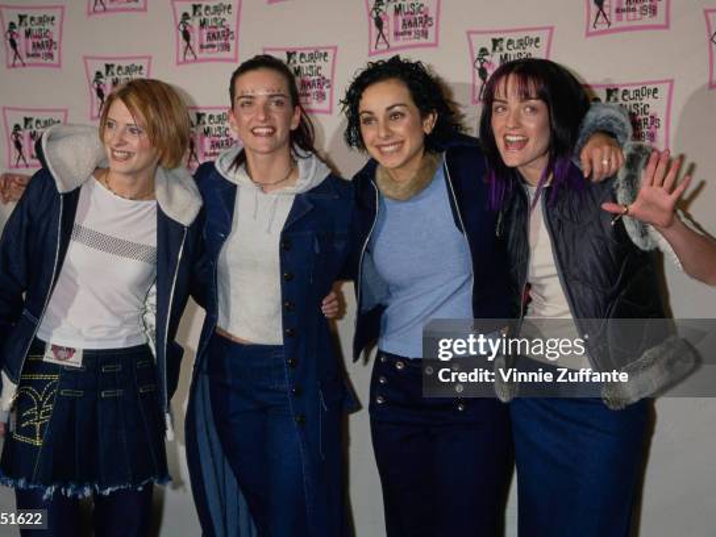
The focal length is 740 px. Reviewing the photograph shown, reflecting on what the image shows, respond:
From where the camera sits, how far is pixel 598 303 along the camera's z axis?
1992 millimetres

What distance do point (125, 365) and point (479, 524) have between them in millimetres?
1167

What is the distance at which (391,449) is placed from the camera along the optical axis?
2.30 metres

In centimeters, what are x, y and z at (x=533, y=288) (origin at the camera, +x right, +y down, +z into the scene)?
(51, 6, 216)

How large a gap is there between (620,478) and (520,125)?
39.7 inches

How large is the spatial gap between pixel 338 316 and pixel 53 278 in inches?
41.0

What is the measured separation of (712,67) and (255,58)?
1.60m

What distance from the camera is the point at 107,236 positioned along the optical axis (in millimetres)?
2205

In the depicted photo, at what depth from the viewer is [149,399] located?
7.40 feet

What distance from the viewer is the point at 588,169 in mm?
1973

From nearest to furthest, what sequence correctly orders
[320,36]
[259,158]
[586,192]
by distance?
[586,192] < [259,158] < [320,36]

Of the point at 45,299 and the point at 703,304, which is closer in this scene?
the point at 45,299

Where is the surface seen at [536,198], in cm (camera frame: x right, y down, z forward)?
(51, -20, 212)

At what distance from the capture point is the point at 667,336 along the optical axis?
2093 millimetres

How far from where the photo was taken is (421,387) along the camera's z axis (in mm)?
2237

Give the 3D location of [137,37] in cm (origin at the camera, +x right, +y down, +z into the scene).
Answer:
(-91, -95, 305)

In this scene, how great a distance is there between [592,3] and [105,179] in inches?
71.2

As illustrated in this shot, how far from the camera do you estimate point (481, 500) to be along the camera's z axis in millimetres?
2250

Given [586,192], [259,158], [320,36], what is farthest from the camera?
[320,36]

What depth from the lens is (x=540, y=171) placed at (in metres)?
2.16

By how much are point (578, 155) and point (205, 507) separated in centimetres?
161

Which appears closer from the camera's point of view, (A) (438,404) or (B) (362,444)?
(A) (438,404)

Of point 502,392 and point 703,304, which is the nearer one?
point 502,392
